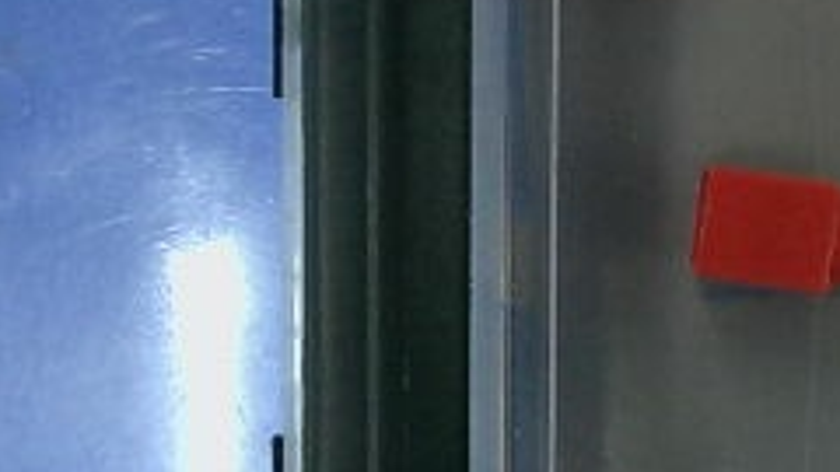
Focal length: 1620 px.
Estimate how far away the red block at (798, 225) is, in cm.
44.8
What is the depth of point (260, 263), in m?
0.480
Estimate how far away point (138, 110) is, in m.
0.476
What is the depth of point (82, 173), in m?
0.477
